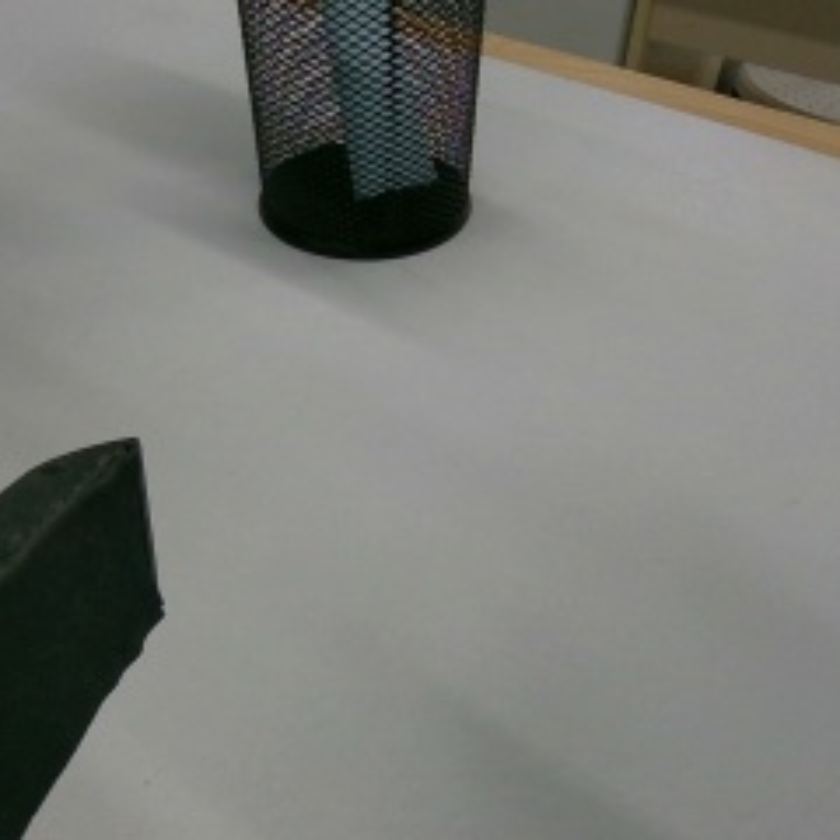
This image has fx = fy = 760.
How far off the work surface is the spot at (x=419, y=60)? about 6.8 cm
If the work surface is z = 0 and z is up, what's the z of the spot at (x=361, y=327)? about 0.0 cm
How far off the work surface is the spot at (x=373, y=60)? about 6.9 cm
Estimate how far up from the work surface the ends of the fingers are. about 6.9 cm
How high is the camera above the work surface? about 15.2 cm
